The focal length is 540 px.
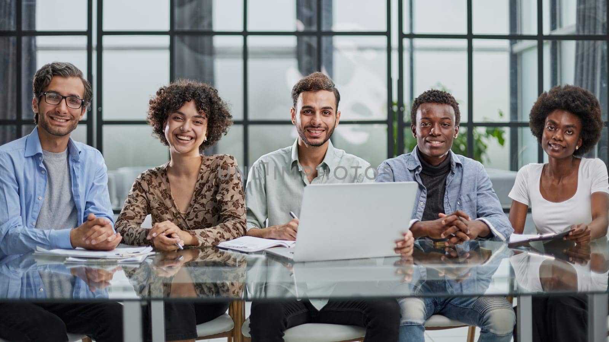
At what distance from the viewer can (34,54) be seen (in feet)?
13.0

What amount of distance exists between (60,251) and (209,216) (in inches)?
24.9

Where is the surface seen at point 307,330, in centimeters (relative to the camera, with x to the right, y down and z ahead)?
(1, 51, 172)

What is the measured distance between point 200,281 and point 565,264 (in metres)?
1.05

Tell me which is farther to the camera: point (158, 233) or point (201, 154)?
point (201, 154)

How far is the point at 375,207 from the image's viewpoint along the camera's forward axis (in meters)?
1.58

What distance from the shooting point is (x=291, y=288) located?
4.39 ft

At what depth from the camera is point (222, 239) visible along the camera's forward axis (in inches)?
80.7

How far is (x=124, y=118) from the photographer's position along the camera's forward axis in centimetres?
400

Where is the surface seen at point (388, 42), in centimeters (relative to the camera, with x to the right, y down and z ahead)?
(61, -94, 395)

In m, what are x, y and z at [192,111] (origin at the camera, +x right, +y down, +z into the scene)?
(-0.48, -0.26, 2.34)

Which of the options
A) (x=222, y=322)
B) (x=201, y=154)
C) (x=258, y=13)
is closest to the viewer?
(x=222, y=322)

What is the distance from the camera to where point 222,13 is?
3.93 metres

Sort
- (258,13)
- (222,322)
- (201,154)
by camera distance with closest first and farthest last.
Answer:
(222,322), (201,154), (258,13)

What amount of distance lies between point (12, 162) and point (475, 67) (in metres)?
3.13

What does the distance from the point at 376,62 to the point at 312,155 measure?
1710 mm

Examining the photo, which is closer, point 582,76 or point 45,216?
point 45,216

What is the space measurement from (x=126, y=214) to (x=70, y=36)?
231 centimetres

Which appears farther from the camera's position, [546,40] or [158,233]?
[546,40]

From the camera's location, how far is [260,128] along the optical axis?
3.99 meters

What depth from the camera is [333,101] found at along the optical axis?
2.51 metres

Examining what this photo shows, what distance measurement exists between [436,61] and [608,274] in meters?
2.75

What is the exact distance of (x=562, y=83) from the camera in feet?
13.0
